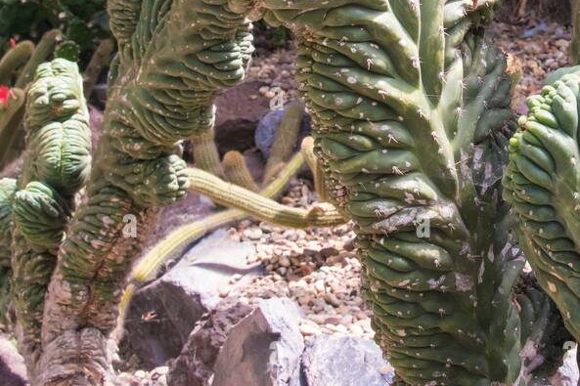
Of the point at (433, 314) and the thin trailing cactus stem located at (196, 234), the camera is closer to the point at (433, 314).
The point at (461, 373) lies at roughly 6.5 ft from the camera.
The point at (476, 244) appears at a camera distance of 6.5 ft.
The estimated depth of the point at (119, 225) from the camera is 8.8 ft.
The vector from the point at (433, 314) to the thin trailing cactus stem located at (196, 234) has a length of 4.7 ft.
